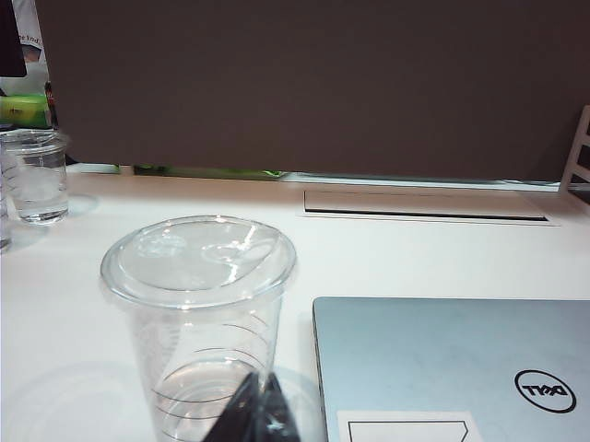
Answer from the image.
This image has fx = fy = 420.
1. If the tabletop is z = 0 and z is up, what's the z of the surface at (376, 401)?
0.8 inches.
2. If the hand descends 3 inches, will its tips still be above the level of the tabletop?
Yes.
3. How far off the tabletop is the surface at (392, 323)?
0.8 inches.
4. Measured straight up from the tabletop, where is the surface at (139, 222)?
0.0 inches.
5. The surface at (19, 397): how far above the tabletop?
0.0 inches.
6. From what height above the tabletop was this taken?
9.8 inches.
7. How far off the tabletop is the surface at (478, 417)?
0.8 inches.
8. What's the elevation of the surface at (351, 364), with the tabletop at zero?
0.8 inches.
